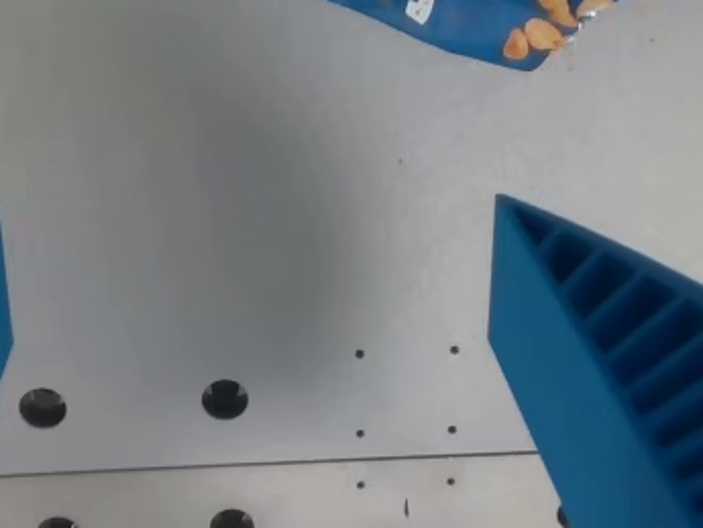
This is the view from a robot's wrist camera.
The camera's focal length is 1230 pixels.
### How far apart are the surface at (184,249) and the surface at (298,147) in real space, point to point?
2.2in

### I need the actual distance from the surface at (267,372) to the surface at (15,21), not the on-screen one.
6.4in

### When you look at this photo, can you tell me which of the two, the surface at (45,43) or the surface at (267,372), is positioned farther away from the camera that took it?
the surface at (267,372)

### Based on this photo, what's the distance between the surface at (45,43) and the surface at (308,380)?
6.4in

